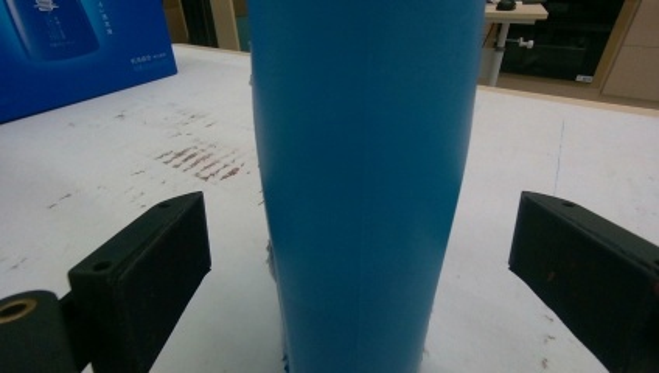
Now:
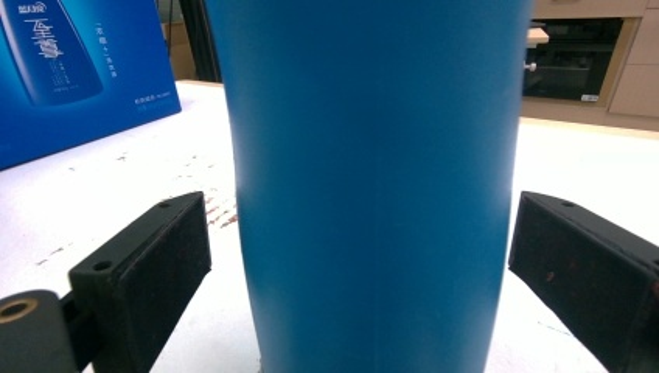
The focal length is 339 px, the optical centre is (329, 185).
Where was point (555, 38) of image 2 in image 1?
[555, 15]
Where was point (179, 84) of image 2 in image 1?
[175, 47]
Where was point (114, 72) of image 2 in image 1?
[109, 29]
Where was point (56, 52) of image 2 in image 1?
[51, 5]
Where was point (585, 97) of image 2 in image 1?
[579, 77]
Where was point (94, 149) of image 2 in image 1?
[92, 107]
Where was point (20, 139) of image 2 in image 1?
[18, 93]
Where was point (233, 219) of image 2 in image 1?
[234, 174]
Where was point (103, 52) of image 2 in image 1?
[98, 8]
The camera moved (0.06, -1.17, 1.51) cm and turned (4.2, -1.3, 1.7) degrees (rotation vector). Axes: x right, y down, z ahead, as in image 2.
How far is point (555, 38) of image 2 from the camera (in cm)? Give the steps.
Match in image 1: (555, 15)
Lens distortion: small
Without the rotation = (555, 15) rotated by (-4.2, 1.3, -1.7) degrees = (554, 36)
Disparity in y = 36 - 38 = -2 px, too small to triangulate
Estimated depth: about 185.3 cm
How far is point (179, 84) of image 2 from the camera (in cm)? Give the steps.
Match in image 1: (175, 47)
Lens distortion: small
Without the rotation = (175, 47) rotated by (-4.2, 1.3, -1.7) degrees = (185, 81)
Disparity in x = 185 - 179 = 6 px, too small to triangulate
Estimated depth: about 64.3 cm
